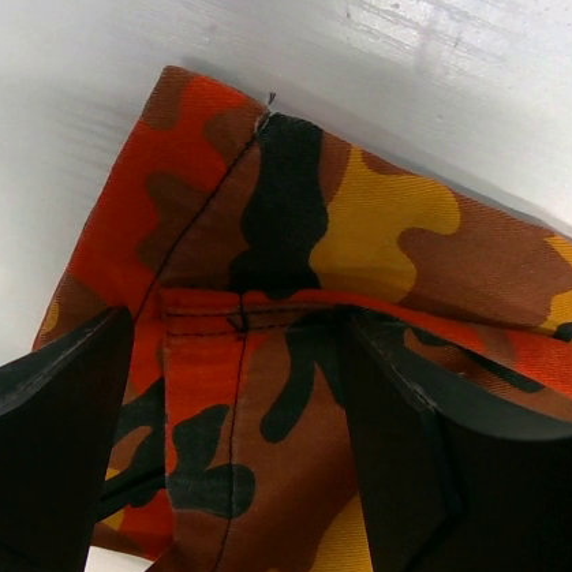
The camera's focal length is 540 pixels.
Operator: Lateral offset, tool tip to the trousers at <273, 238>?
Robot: right by 1.0 centimeters
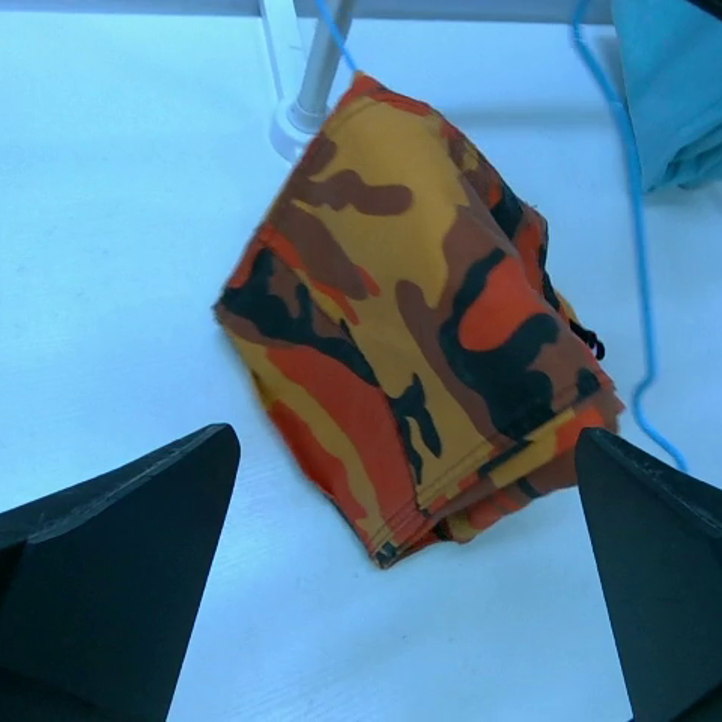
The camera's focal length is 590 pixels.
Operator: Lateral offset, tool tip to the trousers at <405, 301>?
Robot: left by 0.7 centimeters
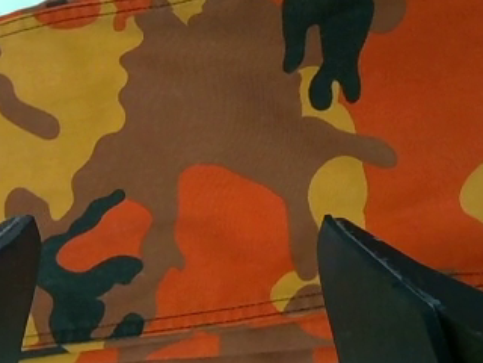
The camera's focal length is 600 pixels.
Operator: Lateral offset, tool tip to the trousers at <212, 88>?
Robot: right by 1.8 centimeters
